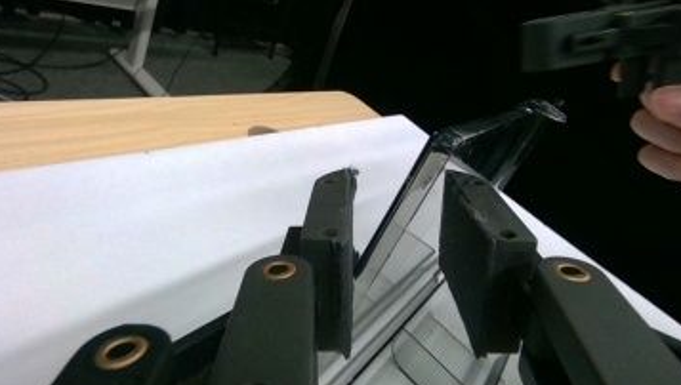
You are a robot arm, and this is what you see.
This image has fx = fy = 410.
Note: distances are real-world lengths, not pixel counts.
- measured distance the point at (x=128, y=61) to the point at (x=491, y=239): 176 cm
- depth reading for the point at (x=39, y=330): 18 cm
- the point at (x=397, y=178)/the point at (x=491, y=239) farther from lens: the point at (x=397, y=178)
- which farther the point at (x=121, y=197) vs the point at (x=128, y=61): the point at (x=128, y=61)
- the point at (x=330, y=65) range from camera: 144 cm
